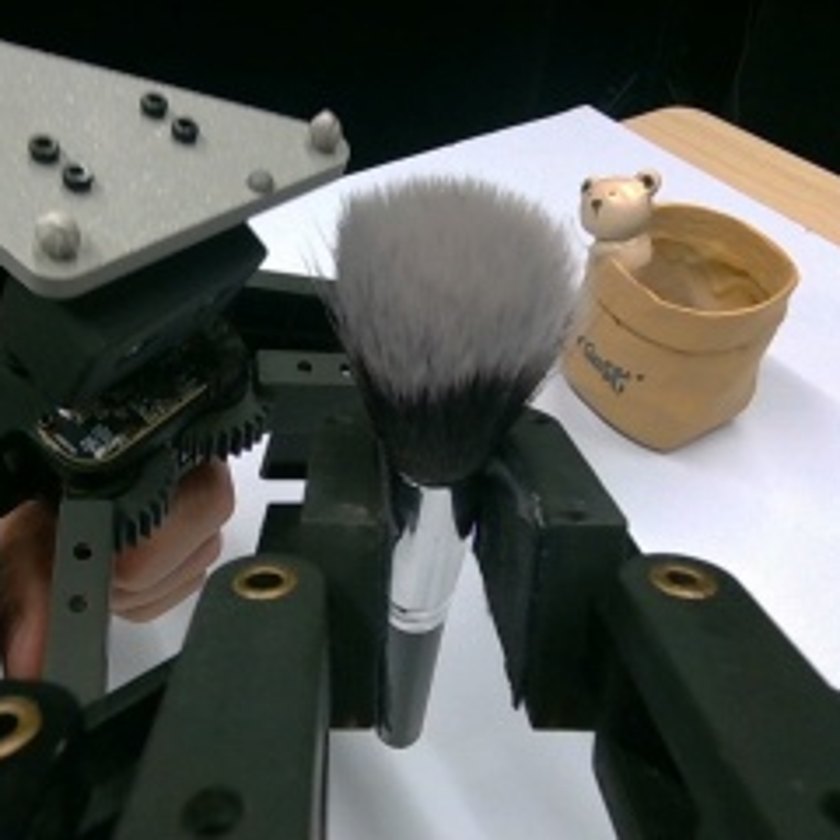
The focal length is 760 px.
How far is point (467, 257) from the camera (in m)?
0.078
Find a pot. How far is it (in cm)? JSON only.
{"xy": [680, 323], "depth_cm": 27.6}
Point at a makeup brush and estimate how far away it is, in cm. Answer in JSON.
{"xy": [439, 334], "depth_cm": 7.7}
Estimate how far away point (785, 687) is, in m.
0.057
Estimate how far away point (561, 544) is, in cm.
7.5
